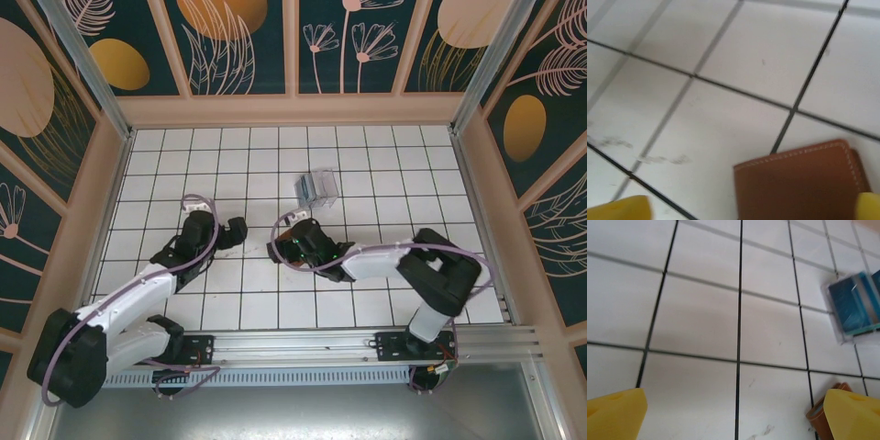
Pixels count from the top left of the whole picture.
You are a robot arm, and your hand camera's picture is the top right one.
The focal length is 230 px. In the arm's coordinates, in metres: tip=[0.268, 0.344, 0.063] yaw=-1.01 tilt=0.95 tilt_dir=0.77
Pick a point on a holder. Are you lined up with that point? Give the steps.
Holder: pixel (795, 192)
Spot straight below the gripper: (777, 214)
Offset right in the picture ≈ 0.012 m
Offset up in the picture ≈ 0.012 m
Picture right, in the arm's axes = (cos(yaw), sin(yaw)) = (cos(-1.01), sin(-1.01)) = (0.532, -0.847)
Picture up, in the arm's axes = (-sin(yaw), cos(yaw)) = (0.847, 0.532)
Move = offset right × picture right + offset up × picture up = 0.012 × (0.532, -0.847) + 0.012 × (0.847, 0.532) = (0.017, -0.004) m
Goal = tip + move = (0.268, 0.344) + (0.017, -0.004) = (0.285, 0.340) m
Length of the move = √(0.017² + (-0.004)²) = 0.017 m
Lined up (within 0.02 m)? 0.017 < 0.02, so yes
